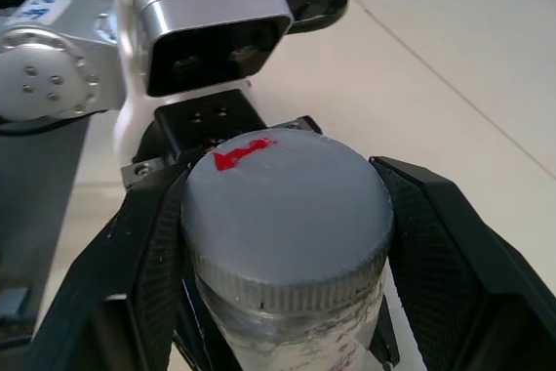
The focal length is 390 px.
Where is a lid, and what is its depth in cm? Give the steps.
Location: (287, 223)
Endpoints: (183, 220), (392, 220)
Size in pixels = 392 - 183 = 209 px
Physical size ≈ 4.6 cm
Depth = focal length * physical size / size in pixels = 390 * 4.6 / 209 = 8.6 cm
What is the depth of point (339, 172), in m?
0.091
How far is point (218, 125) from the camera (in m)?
0.145
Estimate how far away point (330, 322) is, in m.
0.078
